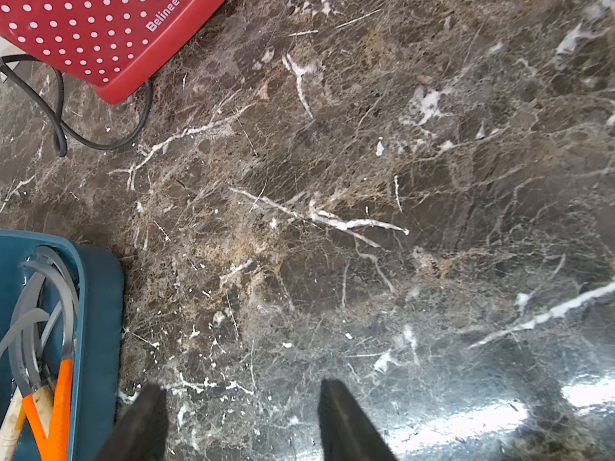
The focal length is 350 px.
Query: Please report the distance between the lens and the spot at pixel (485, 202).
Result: 27.7 cm
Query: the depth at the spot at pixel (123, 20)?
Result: 30.6 cm
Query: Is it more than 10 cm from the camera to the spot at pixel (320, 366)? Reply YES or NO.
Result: YES
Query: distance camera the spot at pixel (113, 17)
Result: 29.6 cm
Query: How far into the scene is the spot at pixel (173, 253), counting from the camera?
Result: 37.0 cm
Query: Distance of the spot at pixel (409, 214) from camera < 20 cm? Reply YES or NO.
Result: NO
